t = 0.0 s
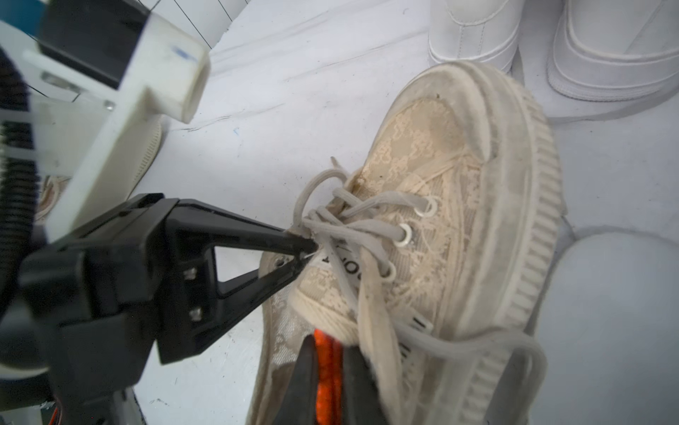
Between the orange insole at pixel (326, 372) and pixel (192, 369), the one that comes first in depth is the orange insole at pixel (326, 372).
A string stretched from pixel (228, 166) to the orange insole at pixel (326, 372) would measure thirty-two centimetres.
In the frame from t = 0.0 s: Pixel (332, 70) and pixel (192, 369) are thirty-eight centimetres apart.
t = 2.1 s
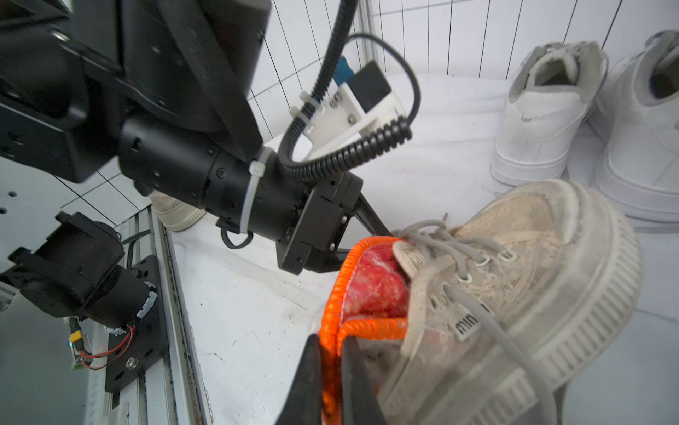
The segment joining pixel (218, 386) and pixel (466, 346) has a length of twenty-five centimetres.
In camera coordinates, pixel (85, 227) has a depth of twenty-seven centimetres.
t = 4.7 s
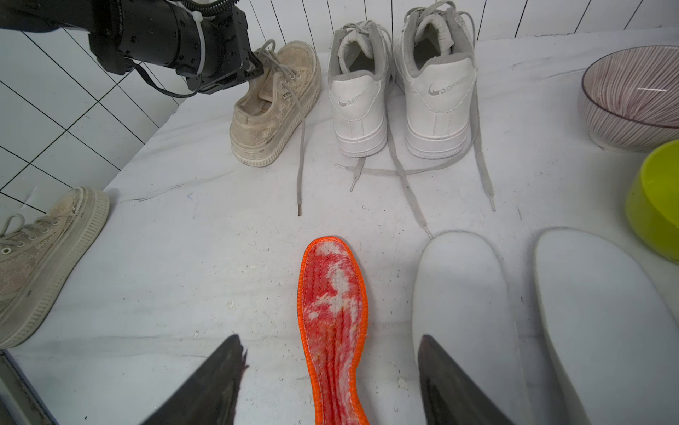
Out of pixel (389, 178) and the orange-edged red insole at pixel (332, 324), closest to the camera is the orange-edged red insole at pixel (332, 324).
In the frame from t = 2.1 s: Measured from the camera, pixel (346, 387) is seven centimetres away.
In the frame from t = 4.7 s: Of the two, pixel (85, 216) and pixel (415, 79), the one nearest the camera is pixel (415, 79).
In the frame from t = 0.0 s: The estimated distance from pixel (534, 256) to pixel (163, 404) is thirty-two centimetres.
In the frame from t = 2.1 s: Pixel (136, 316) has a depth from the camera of thirty-three centimetres.
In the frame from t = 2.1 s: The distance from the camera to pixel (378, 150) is eleven centimetres.
